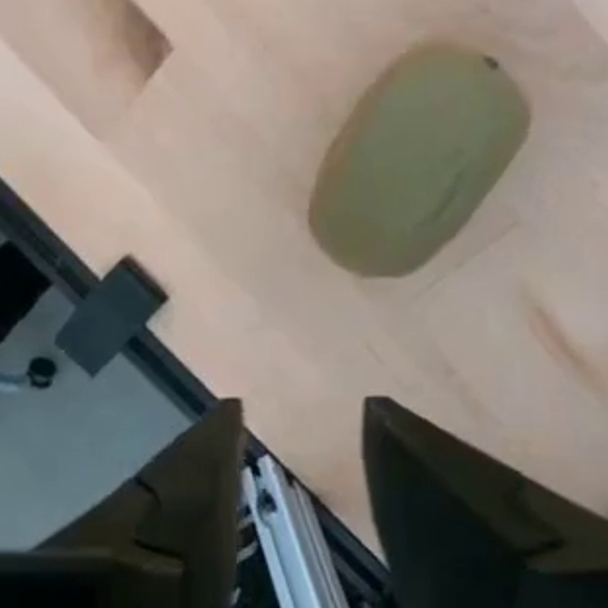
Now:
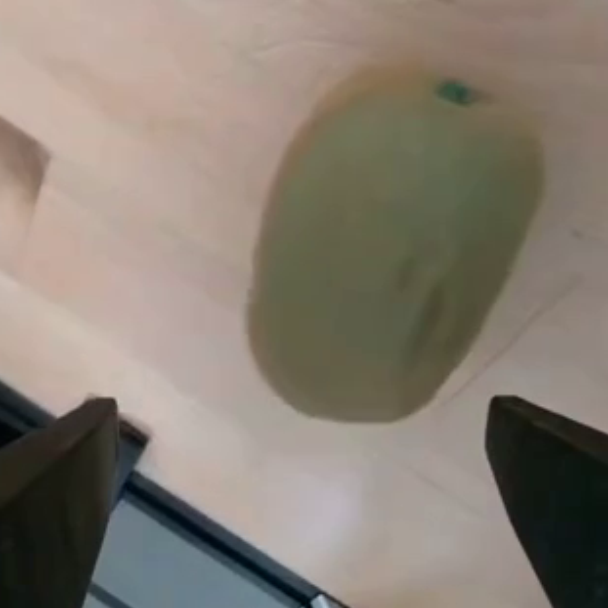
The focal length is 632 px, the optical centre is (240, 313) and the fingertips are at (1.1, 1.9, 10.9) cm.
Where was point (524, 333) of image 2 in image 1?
[479, 253]
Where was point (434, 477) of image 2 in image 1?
[380, 353]
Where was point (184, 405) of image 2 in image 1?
[212, 273]
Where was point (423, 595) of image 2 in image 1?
[348, 463]
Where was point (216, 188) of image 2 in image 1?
[294, 106]
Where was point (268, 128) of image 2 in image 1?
[349, 69]
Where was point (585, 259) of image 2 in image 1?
[529, 205]
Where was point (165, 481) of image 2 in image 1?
[168, 340]
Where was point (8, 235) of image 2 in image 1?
[110, 107]
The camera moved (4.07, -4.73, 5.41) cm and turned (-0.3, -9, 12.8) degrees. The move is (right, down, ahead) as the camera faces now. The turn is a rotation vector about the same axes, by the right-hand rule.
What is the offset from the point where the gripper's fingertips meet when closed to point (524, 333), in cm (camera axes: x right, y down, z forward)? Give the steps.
In image 1: (479, 253)
Lens distortion: small
Without the rotation = (479, 253) rotated by (0.3, 9, -12.8) degrees = (578, 178)
Shift in y = 178 - 333 = -155 px
Pixels from centre = 178 - 313 = -135 px
Depth = (focal length * move down - pixels from centre * move ahead) / shift = (632 * (-4.73) - (-135) * 5.41) / (-155) = (-2989.36 - (-730.35)) / (-155) = -2259.01 / (-155) = 14.6 cm
Right of the camera = (x - centre x) * depth / focal length = (524 - 240) * 14.6 / 632 = 6.6 cm
Down from the camera = (y - centre y) * depth / focal length = (333 - 313) * 14.6 / 632 = 0.5 cm
From the fingertips = (right, down, depth) - fingertips = (6.6, 0.5, 14.6) - (1.1, 1.9, 10.9) = (5.5, -1.4, 3.7) cm
Would the fingertips close on that exact spot? no
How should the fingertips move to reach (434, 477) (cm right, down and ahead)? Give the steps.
In image 1: (380, 353)
Lens distortion: small
Without the rotation = (380, 353) rotated by (0.3, 9, -12.8) degrees = (493, 307)
Shift in y = 307 - 477 = -170 px
Pixels from centre = 307 - 313 = -6 px
Depth = (focal length * move down - pixels from centre * move ahead) / shift = (632 * (-4.73) - (-6) * 5.41) / (-170) = (-2989.36 - (-32.46)) / (-170) = -2956.9 / (-170) = 17.4 cm
Right of the camera = (x - centre x) * depth / focal length = (434 - 240) * 17.4 / 632 = 5.3 cm
Down from the camera = (y - centre y) * depth / focal length = (477 - 313) * 17.4 / 632 = 4.5 cm
From the fingertips = (right, down, depth) - fingertips = (5.3, 4.5, 17.4) - (1.1, 1.9, 10.9) = (4.2, 2.6, 6.5) cm
Would the fingertips close on that exact spot? no
